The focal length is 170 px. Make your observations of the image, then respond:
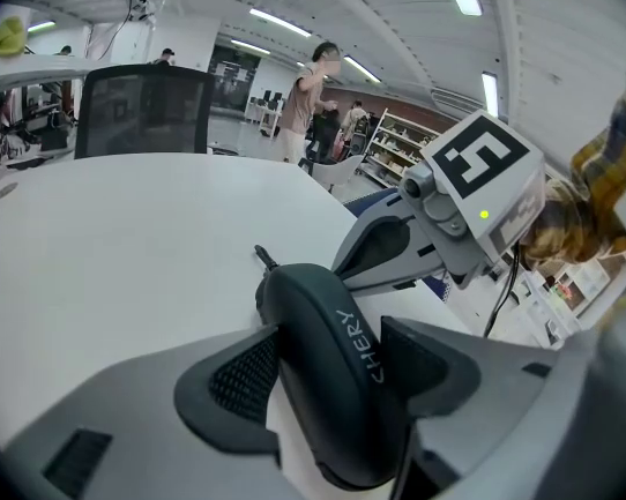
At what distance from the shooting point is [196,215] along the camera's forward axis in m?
0.207

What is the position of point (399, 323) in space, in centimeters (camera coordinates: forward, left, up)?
(9.8, -5.3, -4.7)

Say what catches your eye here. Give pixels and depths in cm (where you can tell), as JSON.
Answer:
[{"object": "case", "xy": [330, 370], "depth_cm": 9.5}, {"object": "black office chair", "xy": [146, 105]}]

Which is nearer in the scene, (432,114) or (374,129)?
(432,114)

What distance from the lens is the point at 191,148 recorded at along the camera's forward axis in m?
0.494

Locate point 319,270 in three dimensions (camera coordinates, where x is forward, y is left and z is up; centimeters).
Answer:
(13.2, -0.5, -1.6)

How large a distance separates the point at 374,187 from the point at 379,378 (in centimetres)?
463.0

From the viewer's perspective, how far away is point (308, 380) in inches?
3.89

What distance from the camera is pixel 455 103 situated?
7.606 feet

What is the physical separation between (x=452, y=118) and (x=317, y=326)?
5.267m

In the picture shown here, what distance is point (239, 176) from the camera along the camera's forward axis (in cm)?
32.2

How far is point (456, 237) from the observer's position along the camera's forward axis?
9.9 centimetres

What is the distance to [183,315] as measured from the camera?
12.2 centimetres

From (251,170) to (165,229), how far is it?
0.803ft

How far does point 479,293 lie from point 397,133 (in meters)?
4.194

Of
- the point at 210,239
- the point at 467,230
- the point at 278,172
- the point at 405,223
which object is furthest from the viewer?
the point at 278,172

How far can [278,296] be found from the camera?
0.398 ft

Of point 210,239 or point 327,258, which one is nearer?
point 210,239
